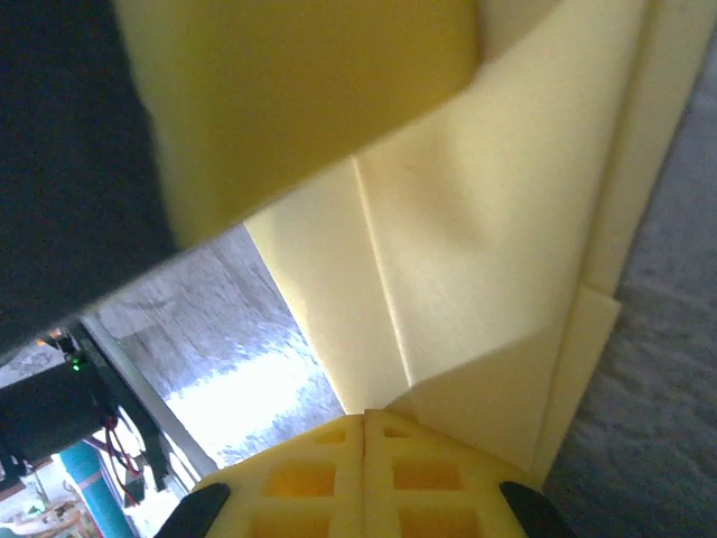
- For this image, determine the depth of point (x=390, y=455). Give it in millimeters. Return JSON.
- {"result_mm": 72}
- What's the depth of point (x=189, y=295) in this frame? Give it in millimeters. Return JSON.
- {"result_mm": 152}
- Checking: how far is point (x=551, y=489) from my camera right now? Give it in millimeters. Return JSON.
- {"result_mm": 67}
- Estimate depth: point (x=585, y=499). Give it in millimeters. Return JSON.
- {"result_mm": 63}
- Work out how far point (x=458, y=330) is from the camera's viewpoint. Give it in millimeters. Return JSON.
- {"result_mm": 70}
- From where this photo was taken, how far away is point (x=547, y=411)? Give it in millimeters. Return JSON.
- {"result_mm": 63}
